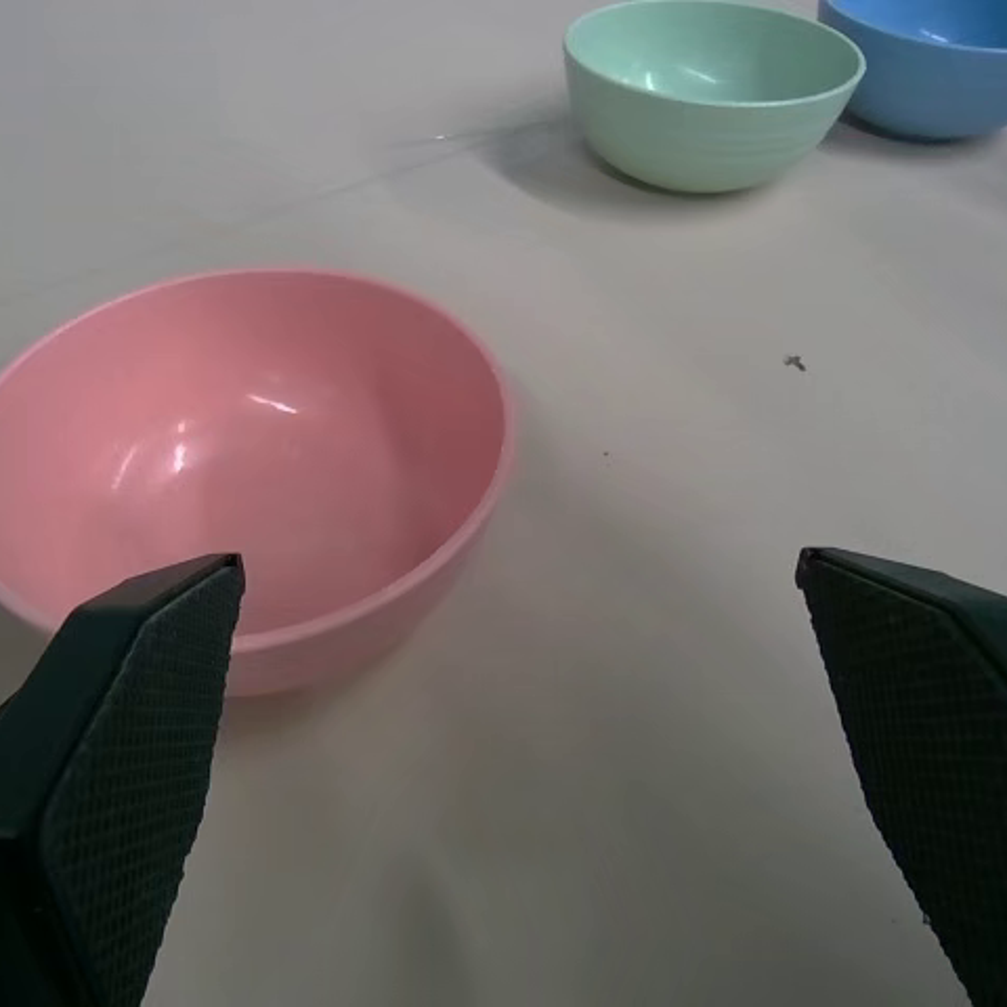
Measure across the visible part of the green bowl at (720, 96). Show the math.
Real size ~ 11.4 cm
Edge pixels: (571, 96), (848, 96)
Size in the image = 848 - 571 = 277 px
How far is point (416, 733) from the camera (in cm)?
20.3
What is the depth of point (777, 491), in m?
0.26
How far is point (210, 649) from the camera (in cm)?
9.0
